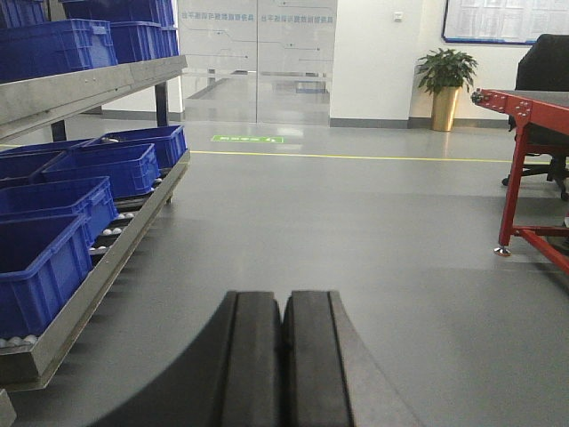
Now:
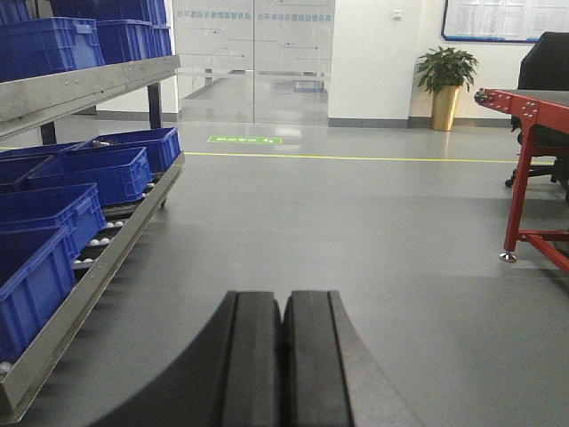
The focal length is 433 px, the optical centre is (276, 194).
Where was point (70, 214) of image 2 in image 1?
[85, 204]
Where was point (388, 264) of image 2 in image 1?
[387, 257]
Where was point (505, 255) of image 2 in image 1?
[499, 250]
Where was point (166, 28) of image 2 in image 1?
[174, 30]
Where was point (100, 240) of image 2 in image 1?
[112, 230]
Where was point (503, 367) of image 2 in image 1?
[494, 353]
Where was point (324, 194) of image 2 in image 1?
[325, 191]
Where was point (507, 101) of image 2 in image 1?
[502, 101]
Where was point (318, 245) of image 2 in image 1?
[319, 239]
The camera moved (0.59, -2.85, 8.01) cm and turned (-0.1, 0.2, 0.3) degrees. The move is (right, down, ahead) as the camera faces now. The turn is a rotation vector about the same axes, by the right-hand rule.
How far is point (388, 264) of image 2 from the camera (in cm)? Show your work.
In image 1: (387, 257)
Lens distortion: small
Without the rotation = (387, 257) rotated by (0.1, -0.2, -0.3) degrees = (386, 256)
Disparity in y = 256 − 264 = -8 px, too small to triangulate
Estimated depth ≈ 208.4 cm
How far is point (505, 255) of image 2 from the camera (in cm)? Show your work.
In image 1: (499, 250)
Lens distortion: small
Without the rotation = (499, 250) rotated by (0.1, -0.2, -0.3) degrees = (497, 248)
Disparity in x = 497 − 505 = -8 px, too small to triangulate
Estimated depth ≈ 215.0 cm
